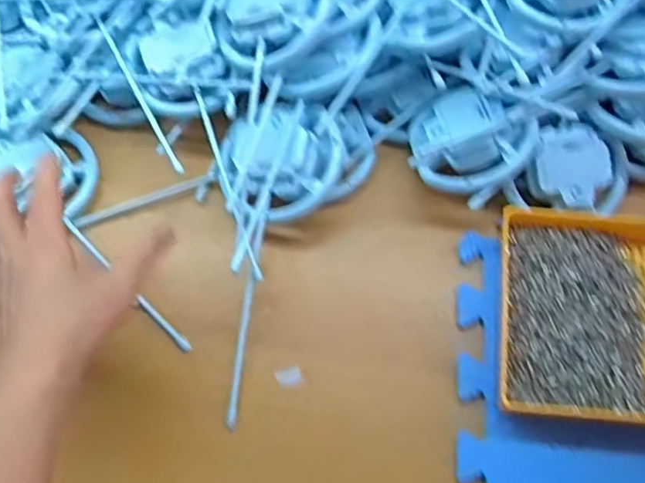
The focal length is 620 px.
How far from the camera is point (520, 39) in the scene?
464 mm

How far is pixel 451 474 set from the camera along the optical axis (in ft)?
1.394

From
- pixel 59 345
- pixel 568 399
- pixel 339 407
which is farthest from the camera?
pixel 339 407

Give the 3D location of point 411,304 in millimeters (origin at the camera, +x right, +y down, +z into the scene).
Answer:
(71, 50, 489)

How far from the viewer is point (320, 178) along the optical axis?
0.486m

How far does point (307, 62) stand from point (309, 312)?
0.198m

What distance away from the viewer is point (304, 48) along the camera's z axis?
18.60 inches

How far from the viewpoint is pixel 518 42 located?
465mm

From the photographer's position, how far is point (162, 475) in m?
0.446

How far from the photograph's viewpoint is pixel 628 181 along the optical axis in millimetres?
496

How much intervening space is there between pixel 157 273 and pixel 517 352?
282 millimetres

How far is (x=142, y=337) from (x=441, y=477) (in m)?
0.242

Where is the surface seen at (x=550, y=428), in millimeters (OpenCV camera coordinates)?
(158, 130, 418)

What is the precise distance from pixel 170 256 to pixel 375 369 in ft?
0.617

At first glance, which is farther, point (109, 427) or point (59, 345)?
point (109, 427)

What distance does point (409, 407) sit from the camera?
17.69 inches

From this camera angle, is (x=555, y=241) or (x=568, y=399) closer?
(x=568, y=399)

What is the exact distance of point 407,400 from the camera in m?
0.452

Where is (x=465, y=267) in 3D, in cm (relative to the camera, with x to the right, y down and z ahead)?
(11.6, 2.1, 49.1)

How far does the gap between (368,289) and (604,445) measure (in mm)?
206

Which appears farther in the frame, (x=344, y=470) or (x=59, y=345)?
(x=344, y=470)

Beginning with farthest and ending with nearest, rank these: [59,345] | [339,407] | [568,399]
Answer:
1. [339,407]
2. [568,399]
3. [59,345]

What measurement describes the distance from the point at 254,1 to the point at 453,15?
151 mm
